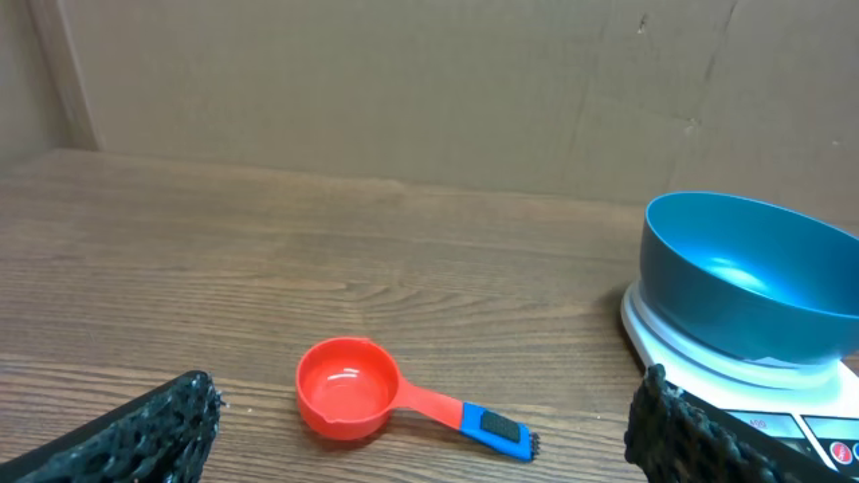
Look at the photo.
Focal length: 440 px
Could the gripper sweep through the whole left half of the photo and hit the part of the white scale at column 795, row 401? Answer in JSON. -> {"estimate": "no"}
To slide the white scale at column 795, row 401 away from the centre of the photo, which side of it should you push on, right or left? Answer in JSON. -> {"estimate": "left"}
